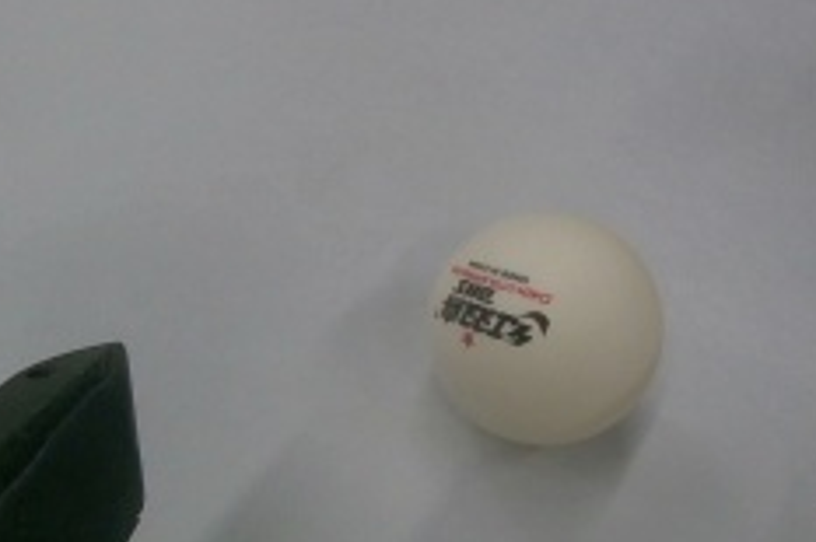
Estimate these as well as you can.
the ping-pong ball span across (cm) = 3.7
